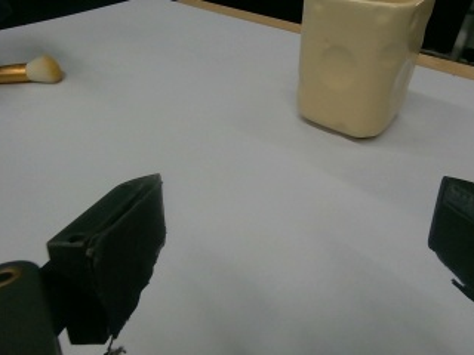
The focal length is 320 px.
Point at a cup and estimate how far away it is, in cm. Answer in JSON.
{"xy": [359, 62], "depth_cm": 23.8}
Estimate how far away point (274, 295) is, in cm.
17.8
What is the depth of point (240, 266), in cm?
19.1
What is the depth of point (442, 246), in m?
0.09
